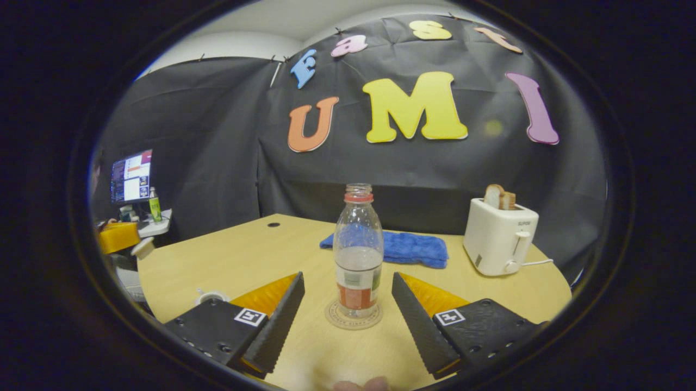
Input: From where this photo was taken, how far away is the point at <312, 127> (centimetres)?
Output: ~78.1 centimetres
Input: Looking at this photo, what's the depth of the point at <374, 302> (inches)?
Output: ~8.5 inches
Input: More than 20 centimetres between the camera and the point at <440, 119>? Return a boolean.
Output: True
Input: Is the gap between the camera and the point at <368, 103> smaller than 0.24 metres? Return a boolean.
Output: False
